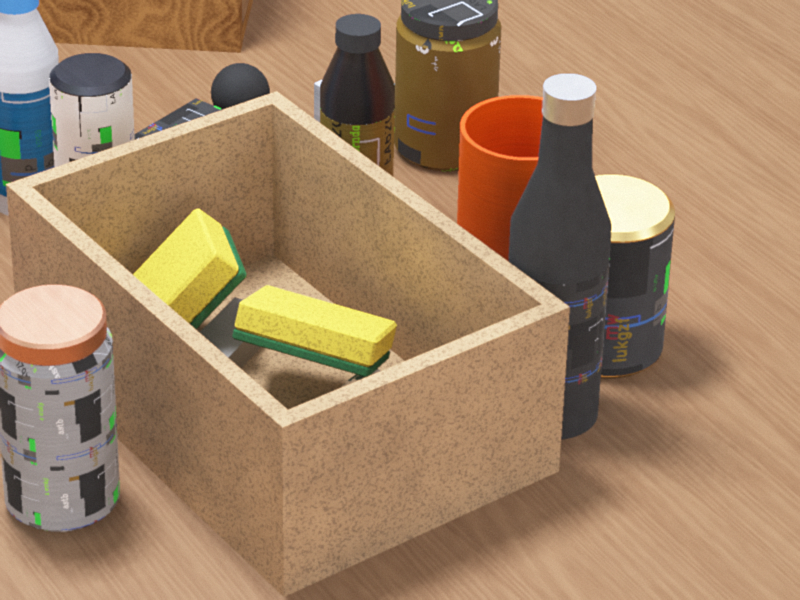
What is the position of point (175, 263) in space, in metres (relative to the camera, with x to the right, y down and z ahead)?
(-0.139, -0.023, 1.676)

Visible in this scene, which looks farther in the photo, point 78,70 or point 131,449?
point 78,70

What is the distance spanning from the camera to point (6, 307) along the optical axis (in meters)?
1.517

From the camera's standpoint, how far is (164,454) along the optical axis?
5.221 feet

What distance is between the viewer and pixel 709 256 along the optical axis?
1.818m

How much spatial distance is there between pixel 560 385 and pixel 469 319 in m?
0.078

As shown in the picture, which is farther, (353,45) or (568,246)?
(353,45)

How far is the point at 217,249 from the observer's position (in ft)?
5.435

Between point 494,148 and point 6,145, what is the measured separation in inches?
12.90

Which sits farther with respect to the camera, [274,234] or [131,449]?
[274,234]

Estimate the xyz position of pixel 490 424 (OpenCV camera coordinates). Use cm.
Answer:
(5.2, 7.2, 156.1)

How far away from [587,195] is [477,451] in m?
0.162

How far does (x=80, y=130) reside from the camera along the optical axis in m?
1.737

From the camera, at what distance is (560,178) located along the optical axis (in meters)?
1.557

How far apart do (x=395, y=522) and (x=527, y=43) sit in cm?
60.8

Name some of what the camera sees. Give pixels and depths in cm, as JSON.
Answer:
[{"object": "sponge", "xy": [315, 330], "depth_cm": 161.0}, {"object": "jar", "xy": [57, 409], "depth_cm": 150.9}]

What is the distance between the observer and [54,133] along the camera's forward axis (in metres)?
1.756

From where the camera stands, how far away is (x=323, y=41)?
2053mm
